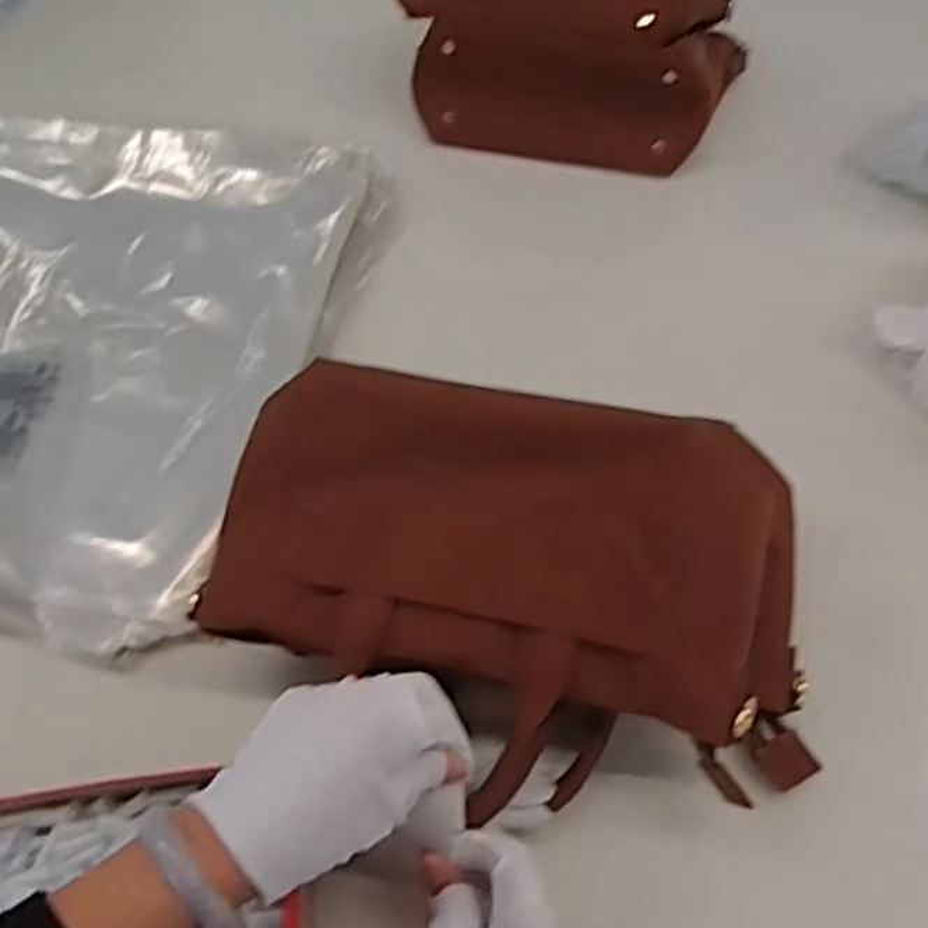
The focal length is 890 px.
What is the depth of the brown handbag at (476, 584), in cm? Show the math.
Opposite edges: (194, 604), (793, 604)
Actual size ≈ 34.0 cm
Size in the image = 793 − 194 = 599 px
Distance from the camera = focal length × actual size ÷ size in the image = 890 × 34.0 ÷ 599 = 50.5 cm
